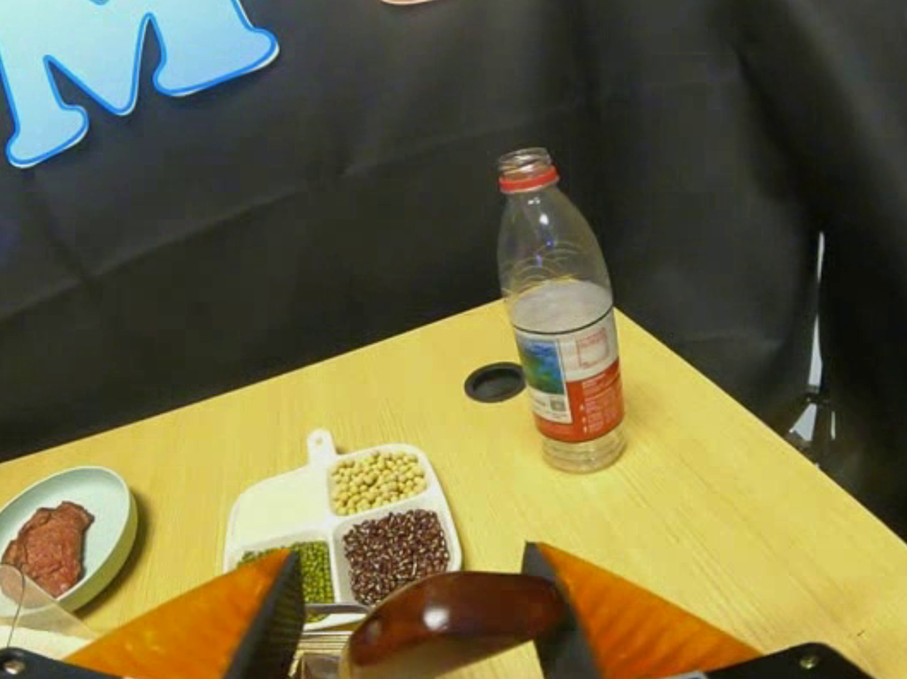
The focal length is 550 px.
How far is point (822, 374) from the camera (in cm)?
56.4
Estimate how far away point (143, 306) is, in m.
0.599
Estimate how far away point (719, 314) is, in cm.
60.8
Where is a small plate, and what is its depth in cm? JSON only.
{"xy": [88, 484], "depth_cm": 45.8}
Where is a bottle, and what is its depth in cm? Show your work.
Location: (552, 275)
Edges: (510, 321), (610, 296)
Apparent size = sqrt((610 - 510)^2 + (321 - 296)^2) = 103 px
Real size: about 5.5 cm
Distance = focal length * real size / apparent size = 550 * 5.5 / 103 = 29.4 cm
